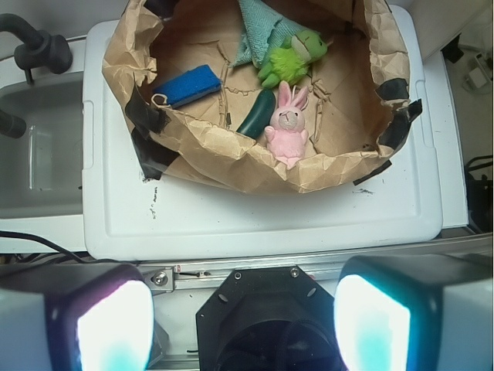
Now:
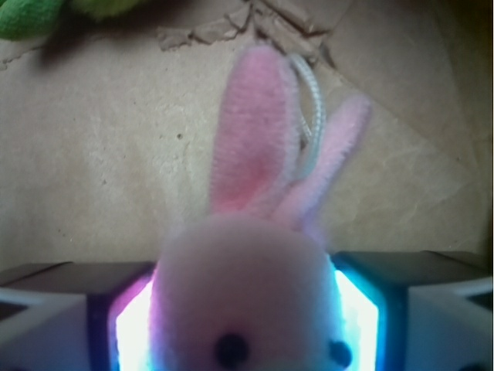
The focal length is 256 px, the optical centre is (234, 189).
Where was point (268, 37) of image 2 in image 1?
[316, 95]
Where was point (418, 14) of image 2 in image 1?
[354, 93]
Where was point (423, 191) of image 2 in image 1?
[348, 133]
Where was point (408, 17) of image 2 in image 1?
[350, 93]
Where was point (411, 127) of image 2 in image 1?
[346, 118]
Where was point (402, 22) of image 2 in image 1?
[348, 94]
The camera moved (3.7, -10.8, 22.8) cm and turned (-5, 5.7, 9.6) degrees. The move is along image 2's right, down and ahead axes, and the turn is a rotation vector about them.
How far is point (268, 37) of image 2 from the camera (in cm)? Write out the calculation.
Match in image 1: (316, 95)
Lens distortion: small
Without the rotation = (316, 95) rotated by (5, -5.7, -9.6) degrees = (273, 61)
Disparity in y = 61 - 37 = 24 px
Pixels from centre = 61 - 189 = -128 px
Depth = (focal length * move down - pixels from centre * move ahead) / disparity = (256 * (-10.8) - (-128) * 22.8) / 24 = (-2764.8 - (-2918.4)) / 24 = 153.6 / 24 = 6.4 cm
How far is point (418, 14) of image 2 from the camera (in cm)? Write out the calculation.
Match in image 1: (354, 93)
Lens distortion: too large to triangulate
Depth ≈ 6.4 cm
